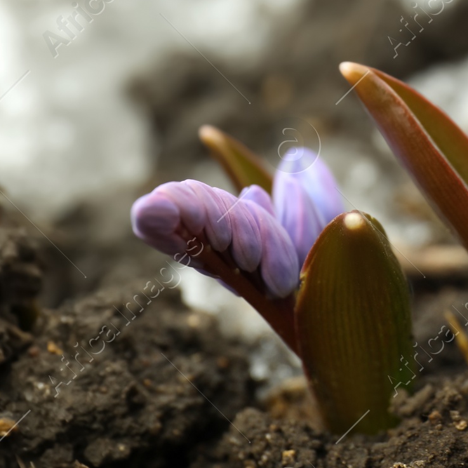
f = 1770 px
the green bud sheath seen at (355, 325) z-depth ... 8 inches
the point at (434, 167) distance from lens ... 7 inches
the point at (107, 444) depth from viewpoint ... 8 inches
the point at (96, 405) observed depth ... 8 inches
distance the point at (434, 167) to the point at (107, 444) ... 2 inches
